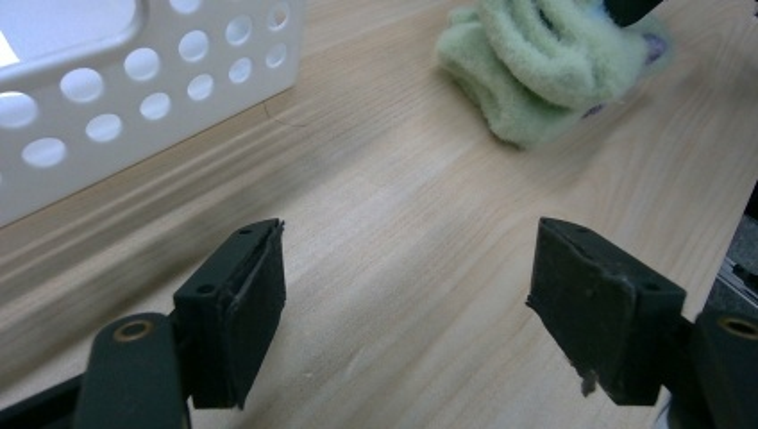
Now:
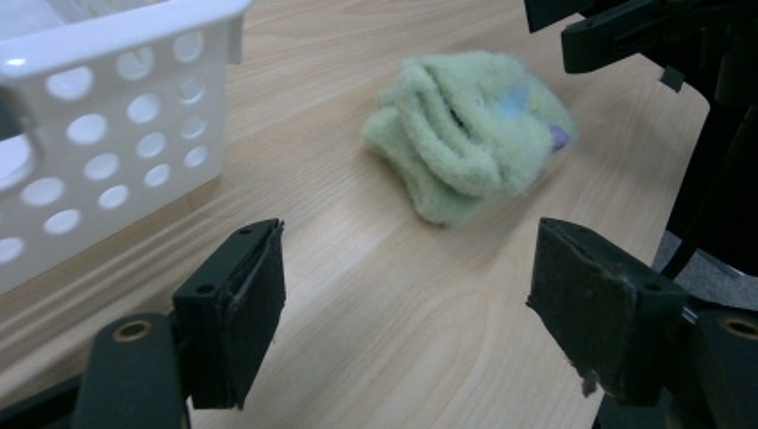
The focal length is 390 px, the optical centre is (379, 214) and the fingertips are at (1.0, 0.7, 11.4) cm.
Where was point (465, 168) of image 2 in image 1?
[557, 69]
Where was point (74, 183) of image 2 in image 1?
[168, 61]
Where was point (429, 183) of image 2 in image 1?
[510, 94]
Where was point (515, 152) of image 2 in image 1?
[613, 53]
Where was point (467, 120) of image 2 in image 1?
[558, 19]
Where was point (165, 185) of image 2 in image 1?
[246, 83]
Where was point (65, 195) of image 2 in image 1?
[160, 75]
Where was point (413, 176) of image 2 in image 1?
[492, 89]
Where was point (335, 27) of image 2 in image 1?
out of view
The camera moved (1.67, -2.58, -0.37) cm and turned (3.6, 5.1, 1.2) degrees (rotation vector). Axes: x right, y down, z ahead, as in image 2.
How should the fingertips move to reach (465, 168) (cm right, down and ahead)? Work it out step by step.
In image 1: (557, 69)
Lens distortion: small
Corrected for the turn = (557, 69) rotated by (-3.6, -5.1, -1.2) degrees = (511, 98)
Parallax in y = 98 - 168 = -70 px
Pixels from centre = 98 - 214 = -116 px
Depth = (focal length * move down - pixels from centre * move ahead) / parallax = (390 * (-2.58) - (-116) * (-0.37)) / (-70) = (-1006.2 - 42.92) / (-70) = -1049.12 / (-70) = 15.0 cm
Right of the camera = (x - centre x) * depth / focal length = (465 - 379) * 15.0 / 390 = 3.3 cm
Down from the camera = (y - centre y) * depth / focal length = (168 - 214) * 15.0 / 390 = -1.8 cm
From the fingertips = (right, down, depth) - fingertips = (3.3, -1.8, 15.0) - (1.0, 0.7, 11.4) = (2.3, -2.5, 3.6) cm
Between the fingers? no
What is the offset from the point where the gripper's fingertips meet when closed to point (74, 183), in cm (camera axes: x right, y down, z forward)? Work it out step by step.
In image 1: (168, 61)
Lens distortion: small
Corrected for the turn = (168, 61) rotated by (-3.6, -5.1, -1.2) degrees = (123, 86)
Parallax in y = 86 - 183 = -97 px
Pixels from centre = 86 - 214 = -128 px
Depth = (focal length * move down - pixels from centre * move ahead) / parallax = (390 * (-2.58) - (-128) * (-0.37)) / (-97) = (-1006.2 - 47.36) / (-97) = -1053.56 / (-97) = 10.9 cm
Right of the camera = (x - centre x) * depth / focal length = (74 - 379) * 10.9 / 390 = -8.5 cm
Down from the camera = (y - centre y) * depth / focal length = (183 - 214) * 10.9 / 390 = -0.9 cm
From the fingertips = (right, down, depth) - fingertips = (-8.5, -0.9, 10.9) - (1.0, 0.7, 11.4) = (-9.5, -1.6, -0.5) cm
Between the fingers? no
